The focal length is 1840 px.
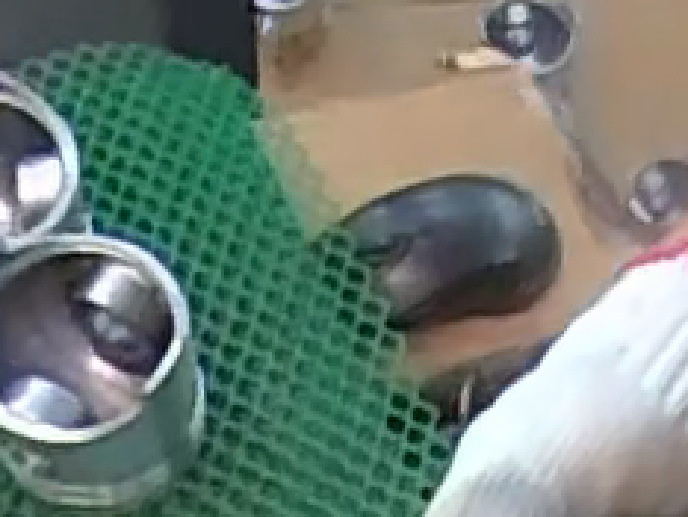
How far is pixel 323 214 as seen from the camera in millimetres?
741

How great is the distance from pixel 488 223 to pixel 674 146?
69.1 cm

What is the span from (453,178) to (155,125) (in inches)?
5.33

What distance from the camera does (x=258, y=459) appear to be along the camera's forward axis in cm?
66.6

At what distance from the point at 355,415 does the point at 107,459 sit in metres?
0.114

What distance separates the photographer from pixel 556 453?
33.6cm

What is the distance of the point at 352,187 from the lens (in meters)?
0.798

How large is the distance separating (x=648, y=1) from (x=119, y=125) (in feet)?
2.882

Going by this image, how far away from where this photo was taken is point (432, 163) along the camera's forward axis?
0.816 metres

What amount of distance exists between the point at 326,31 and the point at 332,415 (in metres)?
0.877

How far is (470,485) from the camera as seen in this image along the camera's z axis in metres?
0.326

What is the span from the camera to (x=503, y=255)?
2.525 feet

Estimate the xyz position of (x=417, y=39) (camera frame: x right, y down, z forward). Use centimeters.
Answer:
(6.3, -18.6, 157.4)

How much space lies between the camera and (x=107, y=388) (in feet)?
2.164

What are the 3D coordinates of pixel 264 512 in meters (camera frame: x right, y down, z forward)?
(-0.028, 0.091, 0.655)

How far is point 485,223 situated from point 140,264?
203mm

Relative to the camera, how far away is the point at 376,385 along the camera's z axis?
691 millimetres

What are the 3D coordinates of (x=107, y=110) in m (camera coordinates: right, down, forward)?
(-0.096, -0.060, 0.745)
